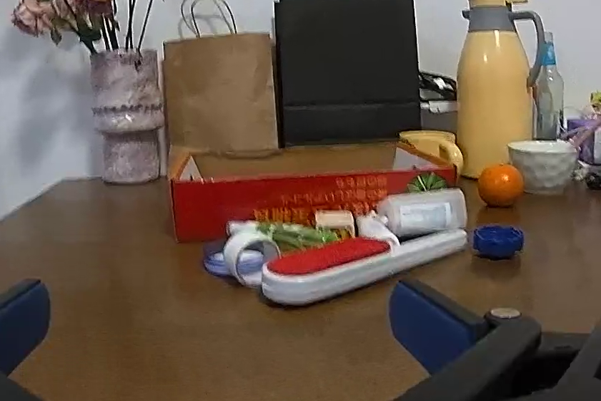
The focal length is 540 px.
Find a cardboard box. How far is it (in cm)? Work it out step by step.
Pixel: (286, 185)
Opposite edges: (170, 196), (408, 188)
Size in pixels = √((408 - 170)² + (196 - 188)²) = 238 px
Physical size ≈ 26.7 cm
Distance from the camera = focal length × physical size / size in pixels = 540 × 26.7 / 238 = 60.6 cm
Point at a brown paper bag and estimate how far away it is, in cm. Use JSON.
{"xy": [218, 79], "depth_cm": 98.9}
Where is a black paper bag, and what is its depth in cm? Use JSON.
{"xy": [345, 53], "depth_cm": 92.7}
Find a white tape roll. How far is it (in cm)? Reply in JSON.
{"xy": [242, 240], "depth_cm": 45.7}
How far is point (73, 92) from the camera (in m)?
1.06
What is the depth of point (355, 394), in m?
0.28
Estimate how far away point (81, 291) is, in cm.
46.5
